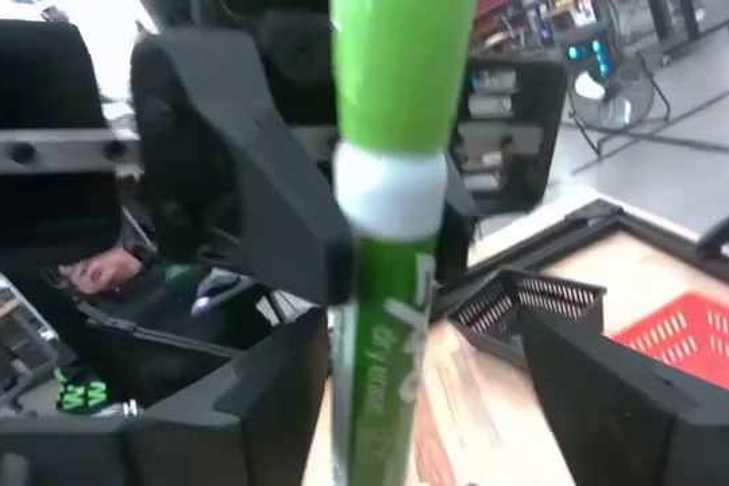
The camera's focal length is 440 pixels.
<question>Quick one: lateral offset from the jaws to the green marker seen at [401, 38]? (Unit: inches) Return JSON. Count right as positive.</question>
<answer>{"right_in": -0.3}</answer>
<question>What is the depth gap between the gripper fingertips and the orange basket seen at [716, 343], along the approach direction only? (Unit: inches) Return JSON.</question>
<answer>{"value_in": 8.7}</answer>
<question>The orange basket seen at [716, 343] sits on which side of the fingers, left or right? Return JSON.</question>
<answer>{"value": "right"}</answer>
<question>wrist cam: the orange basket seen at [716, 343] above or below the jaws' center line, how far
(Unit: inches) Return JSON. Positive means down.</question>
<answer>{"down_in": 6.0}</answer>
<question>Is the green marker seen at [401, 38] higher or lower than the gripper's aim point in the wrist camera, and by what distance? (Unit: inches) Return JSON. Count down as positive.</question>
<answer>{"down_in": -2.4}</answer>
